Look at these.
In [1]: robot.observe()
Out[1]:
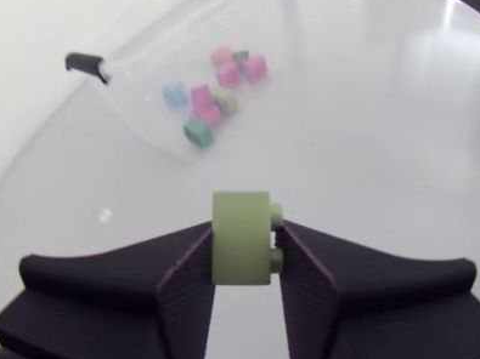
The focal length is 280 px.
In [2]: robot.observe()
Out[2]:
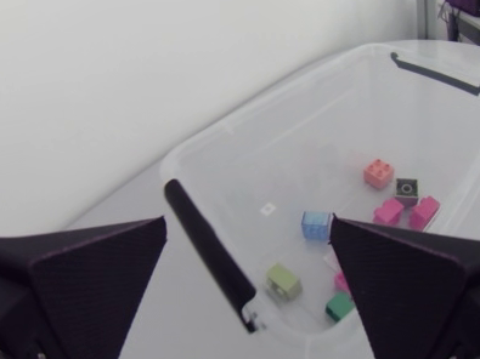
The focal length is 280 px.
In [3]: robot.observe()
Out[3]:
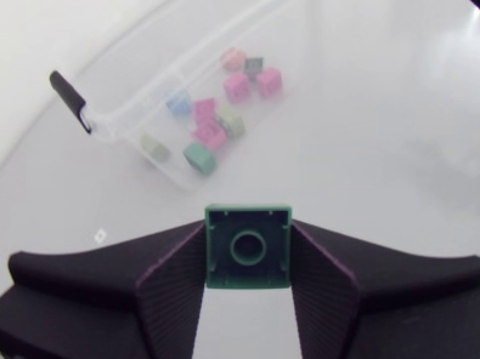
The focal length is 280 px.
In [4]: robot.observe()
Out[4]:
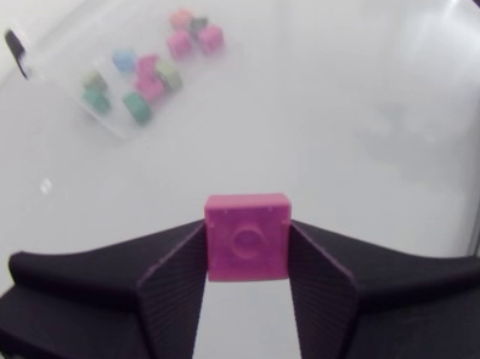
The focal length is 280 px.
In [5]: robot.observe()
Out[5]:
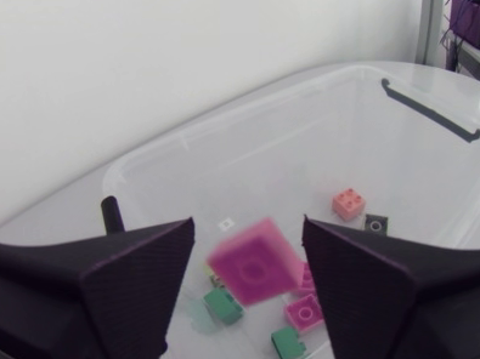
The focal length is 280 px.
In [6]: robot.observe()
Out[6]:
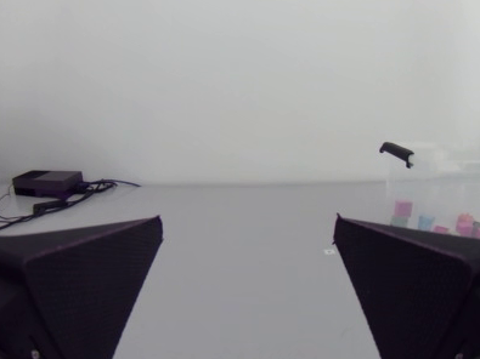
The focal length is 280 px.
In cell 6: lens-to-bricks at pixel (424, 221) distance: 344 mm
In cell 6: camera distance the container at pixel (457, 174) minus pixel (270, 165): -512 mm
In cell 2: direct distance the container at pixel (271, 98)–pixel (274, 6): 452 mm
